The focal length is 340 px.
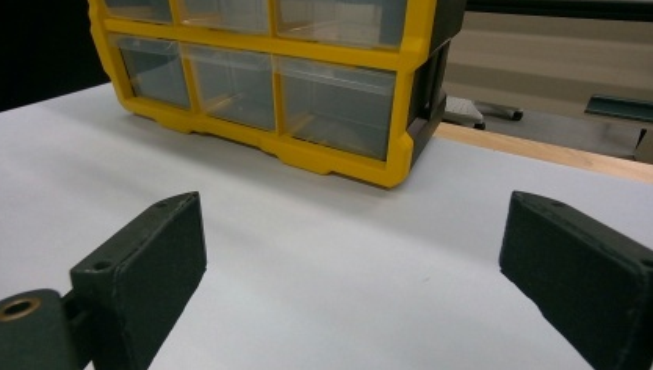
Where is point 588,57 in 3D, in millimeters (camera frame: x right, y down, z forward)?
(834, -407, 1086)

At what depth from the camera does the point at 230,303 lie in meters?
0.210

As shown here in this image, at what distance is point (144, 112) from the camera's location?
430 millimetres

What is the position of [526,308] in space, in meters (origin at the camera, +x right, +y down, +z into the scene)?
(0.123, 0.075, 0.208)

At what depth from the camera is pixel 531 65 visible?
1173 millimetres

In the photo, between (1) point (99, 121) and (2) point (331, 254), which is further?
(1) point (99, 121)

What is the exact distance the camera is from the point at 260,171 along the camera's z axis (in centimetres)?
33.7

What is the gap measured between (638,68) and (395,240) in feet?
4.133

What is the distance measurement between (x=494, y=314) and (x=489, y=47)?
1.246 meters

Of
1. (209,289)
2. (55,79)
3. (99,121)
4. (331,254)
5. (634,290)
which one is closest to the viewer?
(634,290)

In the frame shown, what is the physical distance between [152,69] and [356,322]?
37.6 centimetres

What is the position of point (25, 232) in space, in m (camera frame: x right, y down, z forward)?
(-0.236, 0.038, 0.262)

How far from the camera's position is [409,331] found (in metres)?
0.195

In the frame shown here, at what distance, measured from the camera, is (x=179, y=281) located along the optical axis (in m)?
0.081

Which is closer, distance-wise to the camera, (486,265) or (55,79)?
(486,265)

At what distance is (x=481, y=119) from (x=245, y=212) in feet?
5.631

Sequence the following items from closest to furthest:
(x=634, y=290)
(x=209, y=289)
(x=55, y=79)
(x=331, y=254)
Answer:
(x=634, y=290) → (x=209, y=289) → (x=331, y=254) → (x=55, y=79)

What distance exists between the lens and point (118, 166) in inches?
13.54

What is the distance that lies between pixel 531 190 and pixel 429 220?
4.40 inches

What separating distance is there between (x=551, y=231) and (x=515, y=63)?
1344mm

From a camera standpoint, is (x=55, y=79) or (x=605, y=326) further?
(x=55, y=79)

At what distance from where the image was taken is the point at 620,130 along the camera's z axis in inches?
68.50

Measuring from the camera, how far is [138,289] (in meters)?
0.065
